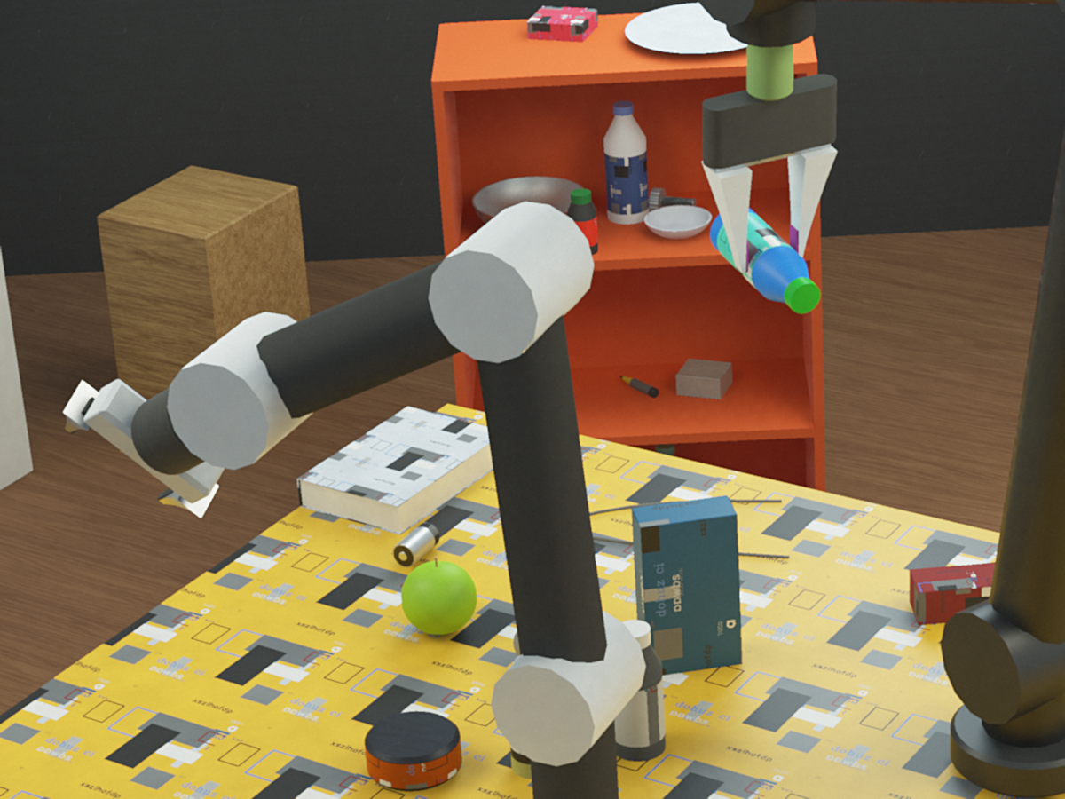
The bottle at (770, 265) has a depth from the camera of 2.72 meters.
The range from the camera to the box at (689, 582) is 2.77 meters.
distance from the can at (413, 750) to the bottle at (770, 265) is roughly 0.54 meters
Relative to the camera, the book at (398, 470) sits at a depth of 3.15 meters.
